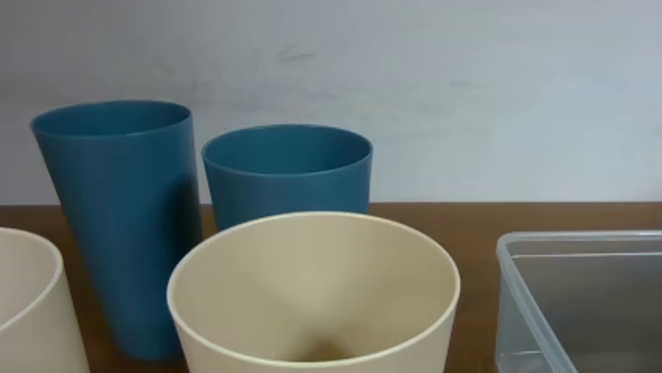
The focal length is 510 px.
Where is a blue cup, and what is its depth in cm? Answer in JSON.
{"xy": [117, 151], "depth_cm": 27.9}
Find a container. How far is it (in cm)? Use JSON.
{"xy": [591, 282], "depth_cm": 35.6}
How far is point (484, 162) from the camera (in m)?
0.628
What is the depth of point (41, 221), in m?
0.547
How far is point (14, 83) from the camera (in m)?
0.527
